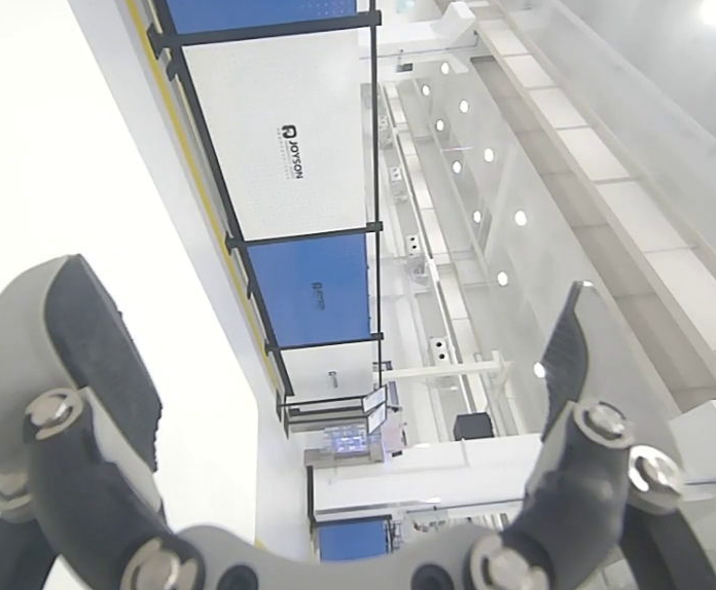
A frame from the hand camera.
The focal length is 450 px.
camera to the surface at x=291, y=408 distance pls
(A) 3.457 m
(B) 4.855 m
A
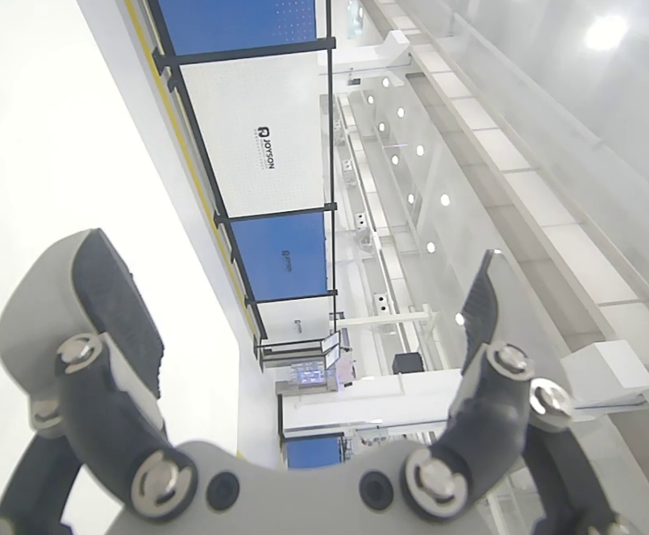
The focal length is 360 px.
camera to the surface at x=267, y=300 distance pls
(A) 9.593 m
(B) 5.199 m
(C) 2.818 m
C
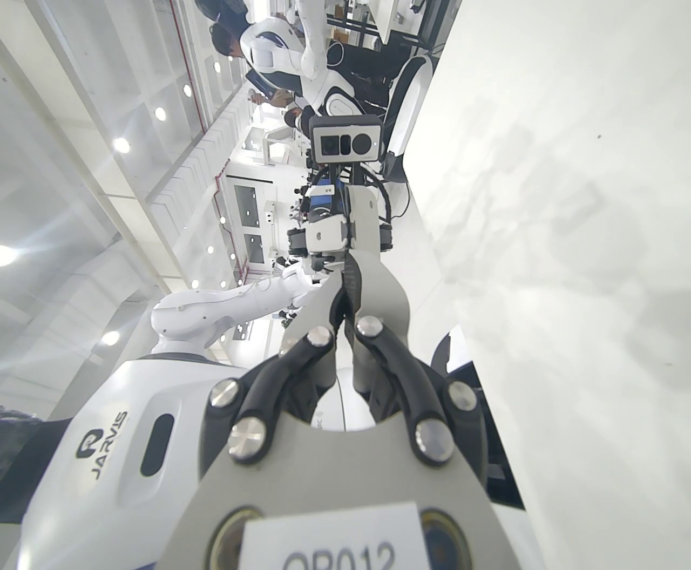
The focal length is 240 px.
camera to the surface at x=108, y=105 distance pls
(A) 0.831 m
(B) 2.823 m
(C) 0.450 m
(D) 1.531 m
B
